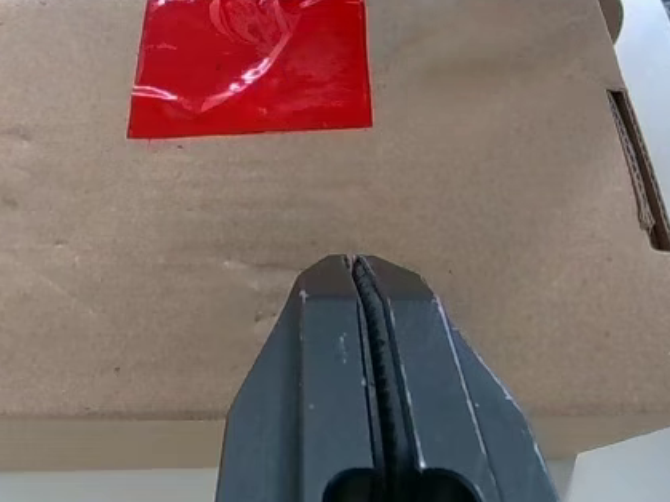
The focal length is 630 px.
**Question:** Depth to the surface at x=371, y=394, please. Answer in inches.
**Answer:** About 3.1 inches from the camera.

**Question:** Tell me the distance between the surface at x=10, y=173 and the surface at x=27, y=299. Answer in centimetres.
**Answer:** roughly 2.4 centimetres

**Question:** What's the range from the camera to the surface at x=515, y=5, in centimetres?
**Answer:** Roughly 13.8 centimetres from the viewpoint.

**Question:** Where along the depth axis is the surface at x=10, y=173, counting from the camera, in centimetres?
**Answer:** Its depth is about 10.4 centimetres.

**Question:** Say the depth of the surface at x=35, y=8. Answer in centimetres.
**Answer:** 12.1 centimetres from the camera.

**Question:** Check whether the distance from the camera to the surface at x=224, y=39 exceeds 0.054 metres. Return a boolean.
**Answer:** True

